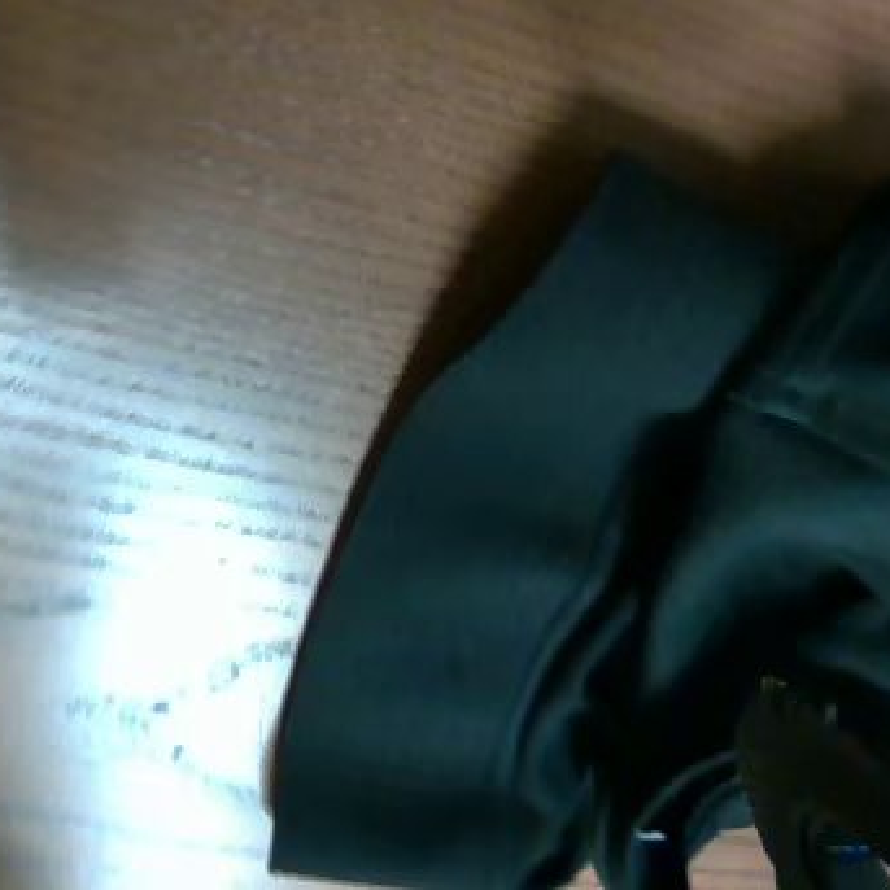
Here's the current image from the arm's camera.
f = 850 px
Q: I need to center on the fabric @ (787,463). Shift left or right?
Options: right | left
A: right
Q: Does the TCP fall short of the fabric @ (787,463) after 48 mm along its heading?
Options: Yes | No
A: Yes
